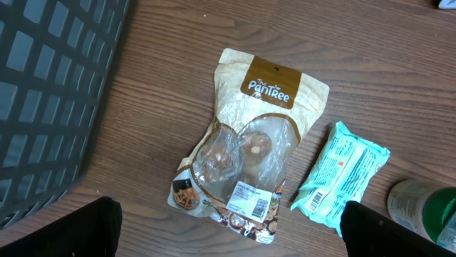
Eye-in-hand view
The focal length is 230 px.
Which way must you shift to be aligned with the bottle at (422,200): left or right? right
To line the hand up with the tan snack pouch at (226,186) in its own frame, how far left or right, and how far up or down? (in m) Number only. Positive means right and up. (-0.002, -0.116)
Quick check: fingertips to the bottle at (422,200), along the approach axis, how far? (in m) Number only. 0.125
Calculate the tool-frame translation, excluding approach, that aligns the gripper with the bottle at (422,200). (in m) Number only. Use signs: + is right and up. (0.217, -0.113)
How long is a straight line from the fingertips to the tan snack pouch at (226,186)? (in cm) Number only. 19.2
